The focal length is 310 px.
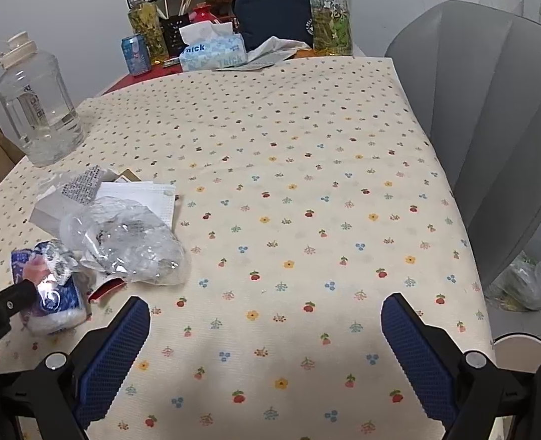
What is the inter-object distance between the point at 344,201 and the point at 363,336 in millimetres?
124

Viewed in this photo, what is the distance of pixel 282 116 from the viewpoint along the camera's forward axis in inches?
15.36

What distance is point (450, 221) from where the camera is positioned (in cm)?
22.9

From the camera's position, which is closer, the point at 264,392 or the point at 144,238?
the point at 264,392

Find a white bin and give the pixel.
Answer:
[525,347]

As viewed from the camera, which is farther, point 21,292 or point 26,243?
point 26,243

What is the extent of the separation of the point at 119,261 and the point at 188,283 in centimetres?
5.4

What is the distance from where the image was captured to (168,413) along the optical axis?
151 millimetres

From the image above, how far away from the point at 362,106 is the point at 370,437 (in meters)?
0.384

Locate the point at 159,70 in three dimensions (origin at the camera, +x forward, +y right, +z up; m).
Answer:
(0.715, -0.294, 0.397)

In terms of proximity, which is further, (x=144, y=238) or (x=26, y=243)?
(x=26, y=243)

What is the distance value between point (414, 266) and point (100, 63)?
1.310 metres

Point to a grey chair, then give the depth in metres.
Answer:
(504, 117), 0.430 metres

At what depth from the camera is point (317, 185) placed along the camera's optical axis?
0.925 feet

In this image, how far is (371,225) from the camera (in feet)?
0.783

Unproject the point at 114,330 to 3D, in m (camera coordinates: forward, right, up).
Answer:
(0.084, -0.049, -0.035)

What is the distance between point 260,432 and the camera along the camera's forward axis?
0.140 meters

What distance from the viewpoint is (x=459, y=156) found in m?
0.568

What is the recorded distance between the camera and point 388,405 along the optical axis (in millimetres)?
141
